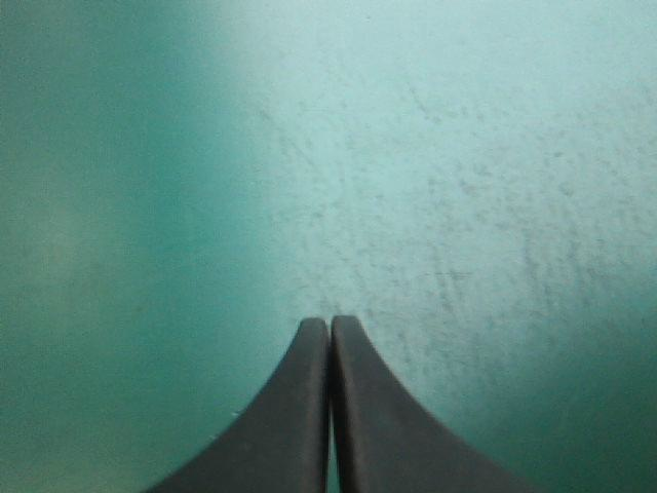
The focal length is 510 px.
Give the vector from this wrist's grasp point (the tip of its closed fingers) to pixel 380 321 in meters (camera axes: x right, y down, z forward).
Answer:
(0.028, 0.022, 0.149)

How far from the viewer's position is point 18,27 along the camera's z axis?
0.36m

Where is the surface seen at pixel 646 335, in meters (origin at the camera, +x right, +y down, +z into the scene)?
(0.167, 0.059, 0.267)

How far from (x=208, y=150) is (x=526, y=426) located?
0.23m

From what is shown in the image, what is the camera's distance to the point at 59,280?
0.28 m

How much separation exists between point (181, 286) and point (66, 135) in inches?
5.10

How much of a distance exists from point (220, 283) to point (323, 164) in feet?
0.31

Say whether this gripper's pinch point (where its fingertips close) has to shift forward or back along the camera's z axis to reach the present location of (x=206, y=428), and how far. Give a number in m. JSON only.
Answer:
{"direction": "forward", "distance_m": 0.127}

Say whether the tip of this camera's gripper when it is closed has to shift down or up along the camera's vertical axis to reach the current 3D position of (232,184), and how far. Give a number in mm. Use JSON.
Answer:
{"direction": "up", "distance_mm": 54}

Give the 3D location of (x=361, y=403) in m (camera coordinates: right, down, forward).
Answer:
(0.006, 0.029, 0.080)

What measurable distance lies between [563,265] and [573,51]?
0.16 metres

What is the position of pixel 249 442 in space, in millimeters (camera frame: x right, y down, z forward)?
(-10, 30, 70)

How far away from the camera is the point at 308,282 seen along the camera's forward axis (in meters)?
0.28

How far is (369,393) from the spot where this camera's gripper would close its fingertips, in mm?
38

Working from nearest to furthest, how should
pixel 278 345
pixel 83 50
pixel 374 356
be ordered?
pixel 374 356 → pixel 278 345 → pixel 83 50

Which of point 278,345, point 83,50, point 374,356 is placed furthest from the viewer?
point 83,50

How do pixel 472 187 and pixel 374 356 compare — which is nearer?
pixel 374 356

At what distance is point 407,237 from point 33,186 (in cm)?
22.3

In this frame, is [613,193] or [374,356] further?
[613,193]

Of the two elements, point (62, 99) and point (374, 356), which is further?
point (62, 99)

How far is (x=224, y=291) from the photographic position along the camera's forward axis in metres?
0.28

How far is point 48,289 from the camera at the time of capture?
0.910ft

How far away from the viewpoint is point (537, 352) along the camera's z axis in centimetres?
26.3

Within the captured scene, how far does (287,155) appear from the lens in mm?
314

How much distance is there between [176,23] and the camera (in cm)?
36.1

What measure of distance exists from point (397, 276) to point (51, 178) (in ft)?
0.70

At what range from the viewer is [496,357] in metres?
0.26
